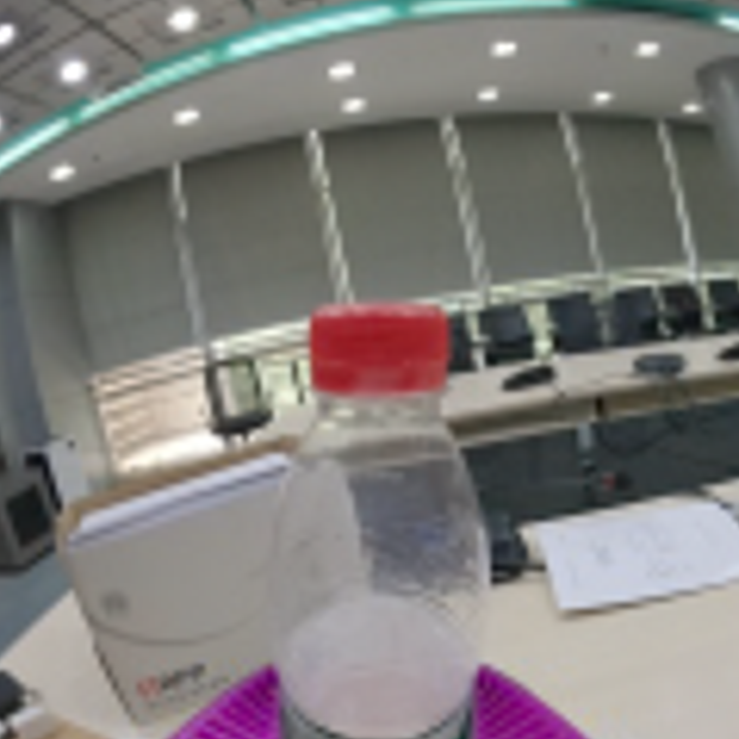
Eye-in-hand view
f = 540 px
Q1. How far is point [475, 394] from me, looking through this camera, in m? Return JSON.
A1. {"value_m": 2.052}

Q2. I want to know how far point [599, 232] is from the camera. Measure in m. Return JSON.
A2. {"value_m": 5.380}

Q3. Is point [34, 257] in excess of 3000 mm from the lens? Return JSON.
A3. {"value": true}

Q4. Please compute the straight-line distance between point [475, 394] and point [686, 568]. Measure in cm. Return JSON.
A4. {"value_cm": 151.5}

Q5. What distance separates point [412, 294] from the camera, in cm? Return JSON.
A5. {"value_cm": 527.2}

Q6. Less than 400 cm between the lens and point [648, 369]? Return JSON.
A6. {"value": true}

